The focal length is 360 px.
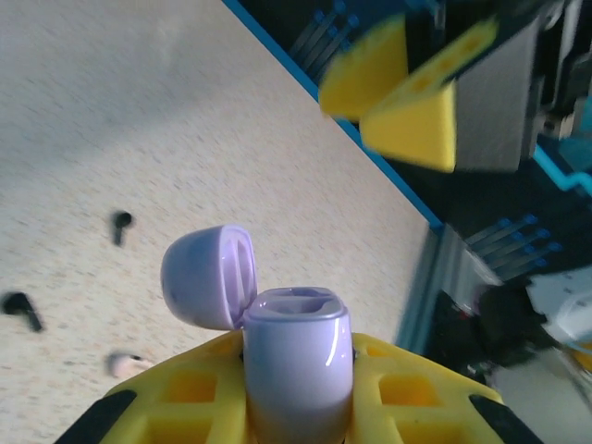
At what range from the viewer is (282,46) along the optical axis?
2.404 feet

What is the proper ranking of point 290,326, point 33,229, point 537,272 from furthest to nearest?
1. point 537,272
2. point 33,229
3. point 290,326

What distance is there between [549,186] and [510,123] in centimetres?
61.7

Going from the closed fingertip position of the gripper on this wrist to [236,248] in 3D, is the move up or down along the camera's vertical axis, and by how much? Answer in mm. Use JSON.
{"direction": "up", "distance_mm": 28}

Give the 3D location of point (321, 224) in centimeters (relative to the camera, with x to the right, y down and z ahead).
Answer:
(3.5, 0.4, 50.1)

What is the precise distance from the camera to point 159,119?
0.421 m

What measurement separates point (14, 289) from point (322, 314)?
279 mm

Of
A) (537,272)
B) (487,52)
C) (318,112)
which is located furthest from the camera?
(537,272)

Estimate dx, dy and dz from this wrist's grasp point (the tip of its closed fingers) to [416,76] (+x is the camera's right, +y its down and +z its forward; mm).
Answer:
(49, -95, 56)

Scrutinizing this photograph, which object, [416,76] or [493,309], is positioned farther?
[493,309]

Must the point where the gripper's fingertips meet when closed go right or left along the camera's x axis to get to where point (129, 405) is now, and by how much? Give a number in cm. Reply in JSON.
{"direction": "left", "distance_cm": 3.1}

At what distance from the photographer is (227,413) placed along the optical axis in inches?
2.45

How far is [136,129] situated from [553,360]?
2.824ft

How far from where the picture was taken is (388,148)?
0.153 meters

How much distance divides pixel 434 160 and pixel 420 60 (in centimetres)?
8.8

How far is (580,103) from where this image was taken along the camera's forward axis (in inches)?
6.04

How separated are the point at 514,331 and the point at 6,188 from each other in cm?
52.3

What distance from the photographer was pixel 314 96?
27.77 inches

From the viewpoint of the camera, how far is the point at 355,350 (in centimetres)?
8.1

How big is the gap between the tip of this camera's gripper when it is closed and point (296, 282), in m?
0.326

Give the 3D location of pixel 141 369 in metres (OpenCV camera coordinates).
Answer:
(-0.117, 0.113, 0.273)

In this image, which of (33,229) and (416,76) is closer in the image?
(416,76)

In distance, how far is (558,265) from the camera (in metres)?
0.696

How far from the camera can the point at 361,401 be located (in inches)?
2.63

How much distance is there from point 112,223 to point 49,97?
0.148 meters

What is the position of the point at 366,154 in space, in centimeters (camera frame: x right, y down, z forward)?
(13.8, -13.0, 70.4)

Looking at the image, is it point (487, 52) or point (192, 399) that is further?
point (487, 52)
